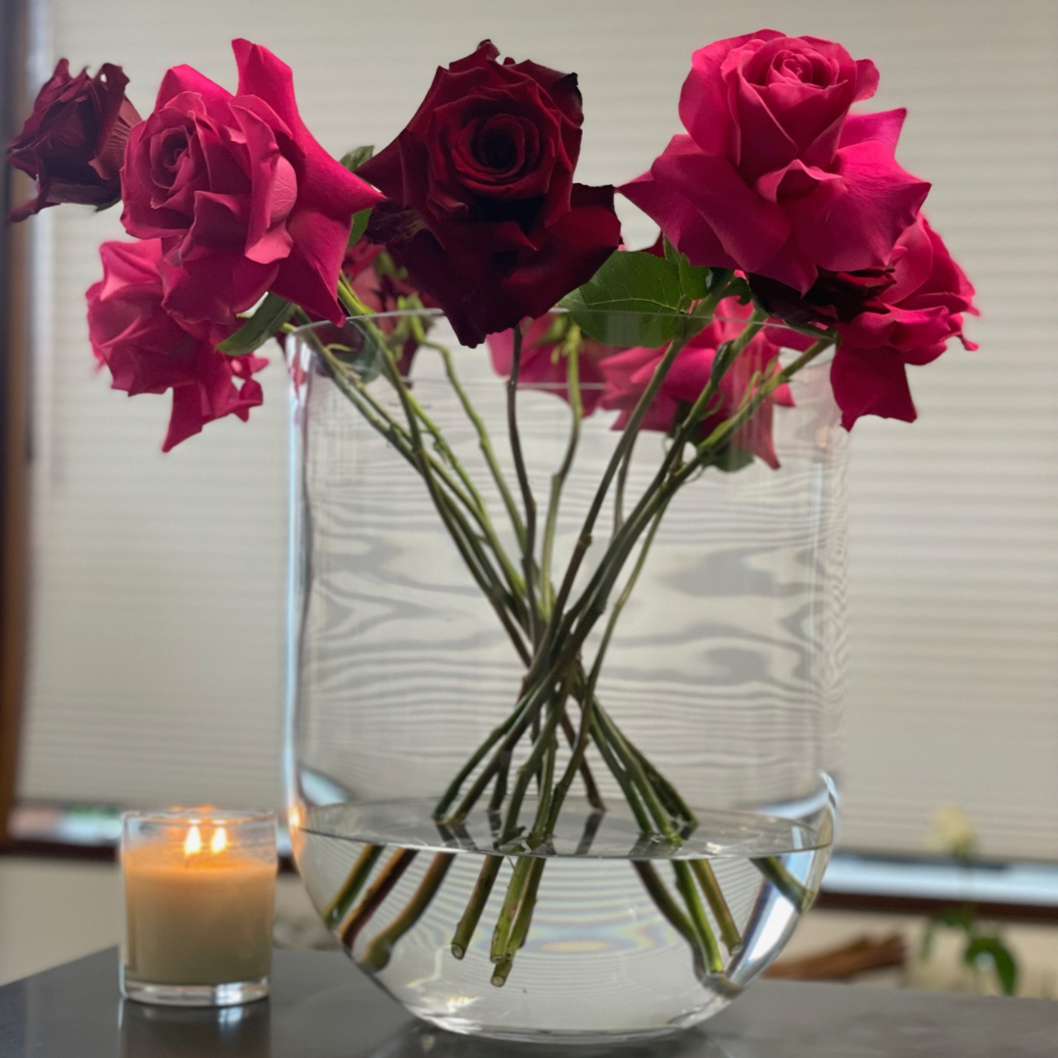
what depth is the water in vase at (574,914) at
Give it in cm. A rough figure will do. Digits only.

89

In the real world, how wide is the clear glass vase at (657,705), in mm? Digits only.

259

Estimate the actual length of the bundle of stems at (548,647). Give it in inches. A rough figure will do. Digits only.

12

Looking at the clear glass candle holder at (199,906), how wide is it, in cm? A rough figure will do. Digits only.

7

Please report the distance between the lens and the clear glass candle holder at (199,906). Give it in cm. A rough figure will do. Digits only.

101

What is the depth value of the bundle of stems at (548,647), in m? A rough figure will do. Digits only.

0.92

